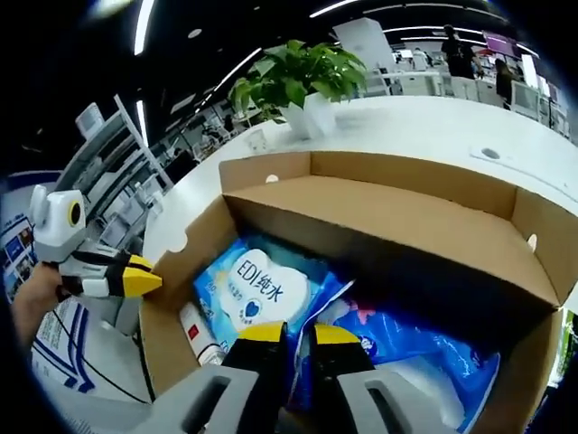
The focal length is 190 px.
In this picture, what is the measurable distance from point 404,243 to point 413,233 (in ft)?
0.048

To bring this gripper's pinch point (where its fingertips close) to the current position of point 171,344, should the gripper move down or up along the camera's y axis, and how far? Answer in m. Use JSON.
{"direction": "down", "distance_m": 0.048}

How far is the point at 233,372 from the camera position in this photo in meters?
0.053

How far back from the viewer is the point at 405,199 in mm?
152

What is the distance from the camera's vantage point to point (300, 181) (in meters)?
0.242

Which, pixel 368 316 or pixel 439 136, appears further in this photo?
pixel 439 136

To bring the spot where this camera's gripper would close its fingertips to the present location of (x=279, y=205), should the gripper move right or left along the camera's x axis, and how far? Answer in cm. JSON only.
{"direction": "left", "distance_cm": 2.4}

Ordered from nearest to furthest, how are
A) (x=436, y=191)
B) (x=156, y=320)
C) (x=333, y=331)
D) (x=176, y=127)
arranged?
(x=333, y=331), (x=156, y=320), (x=436, y=191), (x=176, y=127)

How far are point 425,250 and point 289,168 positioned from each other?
0.234 metres

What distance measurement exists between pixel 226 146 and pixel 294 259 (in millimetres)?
1379

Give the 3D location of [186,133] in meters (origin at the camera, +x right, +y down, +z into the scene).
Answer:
(-3.373, -3.023, 4.511)

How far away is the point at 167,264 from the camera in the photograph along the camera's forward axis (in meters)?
0.176

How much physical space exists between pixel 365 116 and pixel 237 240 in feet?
1.873

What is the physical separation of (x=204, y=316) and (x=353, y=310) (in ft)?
0.518

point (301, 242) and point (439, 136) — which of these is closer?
point (301, 242)

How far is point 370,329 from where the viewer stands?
0.307 feet

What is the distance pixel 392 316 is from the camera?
92 mm

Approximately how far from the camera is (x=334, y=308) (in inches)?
4.39

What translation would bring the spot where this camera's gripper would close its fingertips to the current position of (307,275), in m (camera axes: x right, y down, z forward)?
(-0.004, -0.024, 0.013)

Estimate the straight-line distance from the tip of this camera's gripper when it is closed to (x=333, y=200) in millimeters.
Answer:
84

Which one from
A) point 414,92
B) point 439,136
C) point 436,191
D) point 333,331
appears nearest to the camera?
point 333,331

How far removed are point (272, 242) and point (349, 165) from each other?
149 mm

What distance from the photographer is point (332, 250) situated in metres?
0.118

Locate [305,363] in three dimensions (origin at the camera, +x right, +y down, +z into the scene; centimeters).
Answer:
(0.5, 7.5, 9.2)

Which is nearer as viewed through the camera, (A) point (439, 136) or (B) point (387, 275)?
(B) point (387, 275)

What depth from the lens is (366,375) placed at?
0.168ft

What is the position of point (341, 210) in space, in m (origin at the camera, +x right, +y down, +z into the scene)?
(0.029, -0.015, 0.121)
